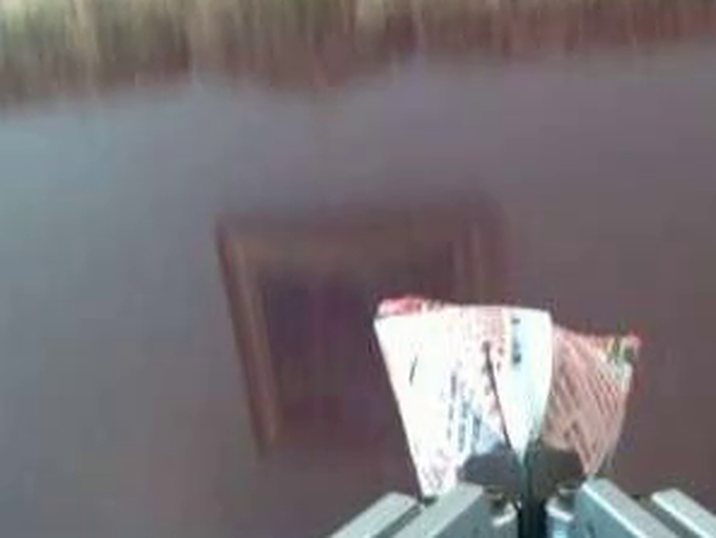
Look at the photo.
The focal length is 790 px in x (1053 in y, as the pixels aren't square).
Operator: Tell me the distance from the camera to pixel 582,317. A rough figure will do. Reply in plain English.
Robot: Roughly 40 cm from the viewpoint.
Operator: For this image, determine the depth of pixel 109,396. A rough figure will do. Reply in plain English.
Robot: Close to 43 cm.
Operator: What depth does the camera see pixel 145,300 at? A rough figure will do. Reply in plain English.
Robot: It's roughly 48 cm from the lens.
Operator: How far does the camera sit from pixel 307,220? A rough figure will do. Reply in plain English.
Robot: Looks like 51 cm.
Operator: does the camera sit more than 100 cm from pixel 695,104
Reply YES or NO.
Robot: NO
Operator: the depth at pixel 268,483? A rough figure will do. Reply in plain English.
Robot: It's about 37 cm away.
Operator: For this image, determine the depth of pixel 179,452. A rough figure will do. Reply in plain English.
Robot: Depth: 39 cm.
